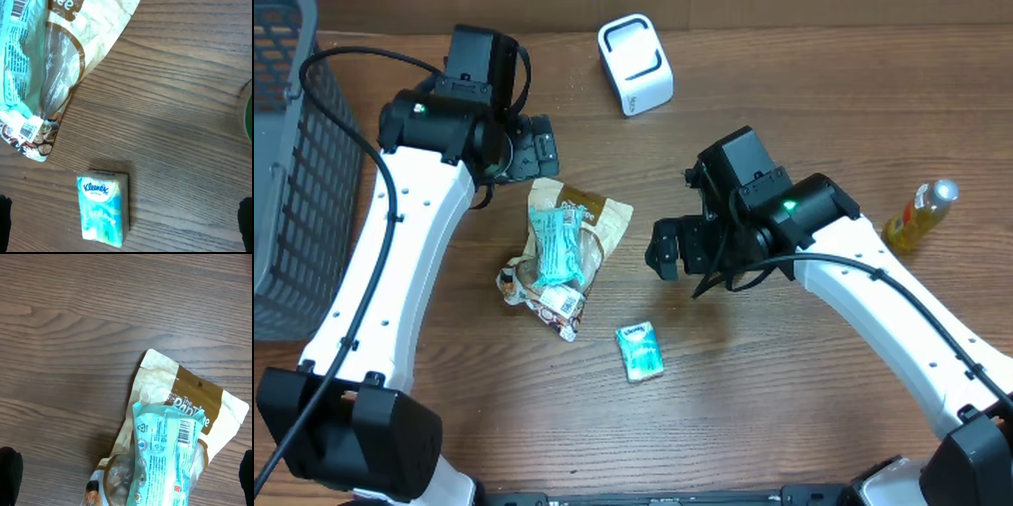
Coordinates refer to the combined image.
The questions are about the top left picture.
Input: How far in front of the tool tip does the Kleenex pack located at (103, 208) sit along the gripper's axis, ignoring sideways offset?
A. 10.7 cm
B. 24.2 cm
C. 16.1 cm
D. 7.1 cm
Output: A.
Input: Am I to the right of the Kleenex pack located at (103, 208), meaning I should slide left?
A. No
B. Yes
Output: B.
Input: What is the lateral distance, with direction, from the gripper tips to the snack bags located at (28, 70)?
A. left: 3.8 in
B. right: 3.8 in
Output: A.
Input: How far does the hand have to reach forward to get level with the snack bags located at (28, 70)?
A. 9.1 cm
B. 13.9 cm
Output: B.
